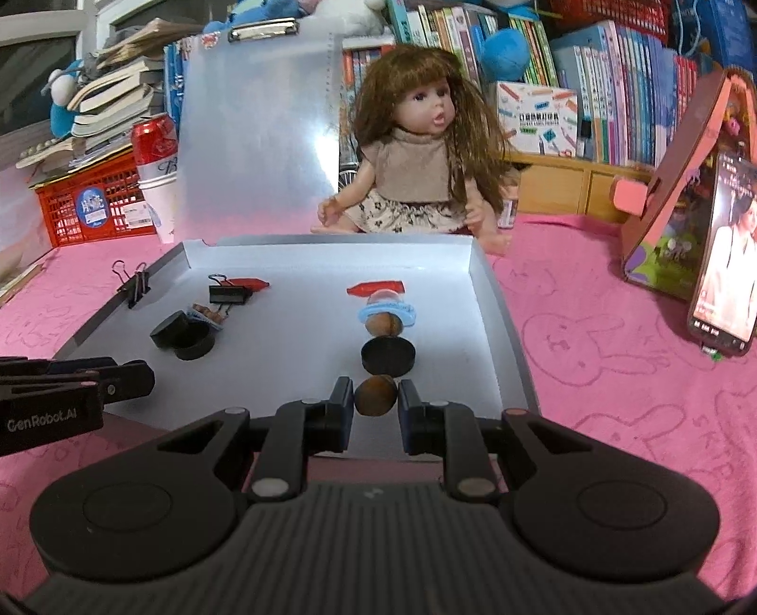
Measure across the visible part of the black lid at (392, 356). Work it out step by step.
Actual size ≈ 3.4 cm
Endpoints: (361, 352), (414, 359)
Size in pixels = √((414 - 361)² + (359 - 352)²) = 53 px
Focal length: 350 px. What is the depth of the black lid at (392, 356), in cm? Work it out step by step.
Depth = focal length × actual size / size in pixels = 350 × 3.4 / 53 = 22.5 cm
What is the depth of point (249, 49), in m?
0.369
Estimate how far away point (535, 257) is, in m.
0.348
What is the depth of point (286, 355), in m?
0.227
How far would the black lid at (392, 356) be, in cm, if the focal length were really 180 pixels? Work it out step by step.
Depth = focal length × actual size / size in pixels = 180 × 3.4 / 53 = 11.5 cm
